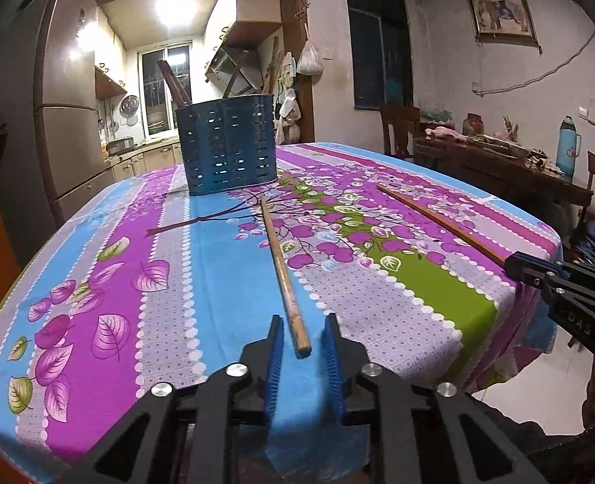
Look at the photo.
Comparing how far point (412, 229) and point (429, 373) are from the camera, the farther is point (412, 229).
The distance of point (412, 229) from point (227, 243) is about 17.9 centimeters.
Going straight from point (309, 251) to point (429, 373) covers 13.0 centimeters.
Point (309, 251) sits 20.5 centimeters from the camera.
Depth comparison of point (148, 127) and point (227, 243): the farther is point (148, 127).
